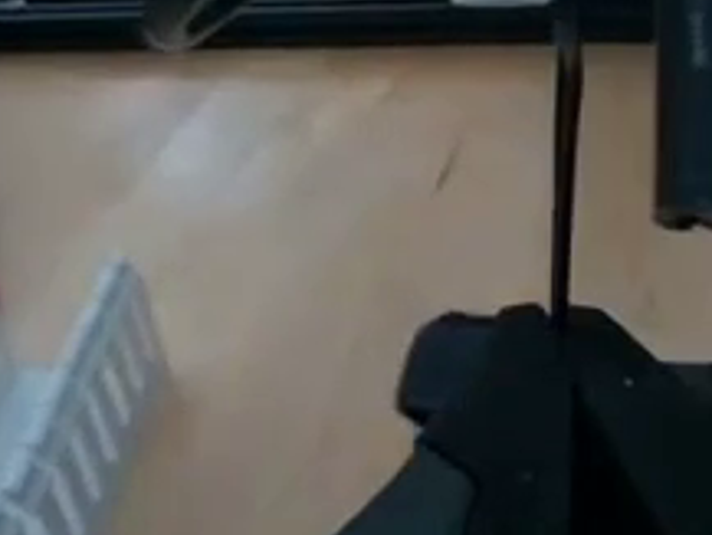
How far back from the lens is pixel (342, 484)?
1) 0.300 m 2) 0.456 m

1

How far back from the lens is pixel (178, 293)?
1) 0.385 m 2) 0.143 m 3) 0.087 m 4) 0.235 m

1

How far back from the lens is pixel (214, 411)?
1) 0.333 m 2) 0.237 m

1

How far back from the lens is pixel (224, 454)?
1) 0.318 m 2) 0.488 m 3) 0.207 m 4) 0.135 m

1

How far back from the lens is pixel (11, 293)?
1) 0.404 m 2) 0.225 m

1

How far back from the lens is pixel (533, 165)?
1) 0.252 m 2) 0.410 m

2

